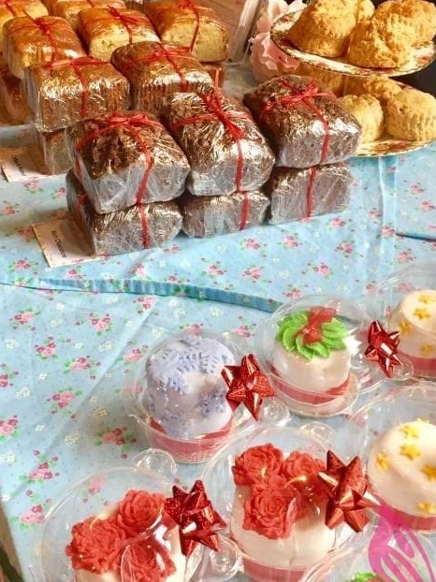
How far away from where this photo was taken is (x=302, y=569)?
0.77 metres

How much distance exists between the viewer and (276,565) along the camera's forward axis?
77 centimetres

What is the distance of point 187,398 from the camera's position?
35.4 inches

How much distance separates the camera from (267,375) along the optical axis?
992 mm

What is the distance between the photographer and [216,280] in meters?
1.18

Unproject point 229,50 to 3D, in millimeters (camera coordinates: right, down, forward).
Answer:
(26, -533, 1793)

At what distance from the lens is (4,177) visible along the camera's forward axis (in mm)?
1397

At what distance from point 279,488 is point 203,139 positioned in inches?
22.3

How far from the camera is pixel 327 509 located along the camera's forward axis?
762 mm

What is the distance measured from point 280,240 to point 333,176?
0.14 metres

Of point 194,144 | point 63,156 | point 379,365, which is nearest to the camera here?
point 379,365

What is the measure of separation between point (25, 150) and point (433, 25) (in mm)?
802

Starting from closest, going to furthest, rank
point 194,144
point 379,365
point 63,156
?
point 379,365, point 194,144, point 63,156

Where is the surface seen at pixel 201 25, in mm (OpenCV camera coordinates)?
(-32, -521, 1584)

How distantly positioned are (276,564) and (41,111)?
86 centimetres

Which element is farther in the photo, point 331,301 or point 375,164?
point 375,164

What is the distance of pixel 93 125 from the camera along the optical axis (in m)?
1.18

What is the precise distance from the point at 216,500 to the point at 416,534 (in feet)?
0.66

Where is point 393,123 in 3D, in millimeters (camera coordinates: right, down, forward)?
(322, -307, 1491)

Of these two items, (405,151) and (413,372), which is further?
(405,151)

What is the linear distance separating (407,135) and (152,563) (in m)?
1.00

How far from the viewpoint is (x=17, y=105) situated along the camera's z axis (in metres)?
1.52

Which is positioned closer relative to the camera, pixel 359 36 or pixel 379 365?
pixel 379 365
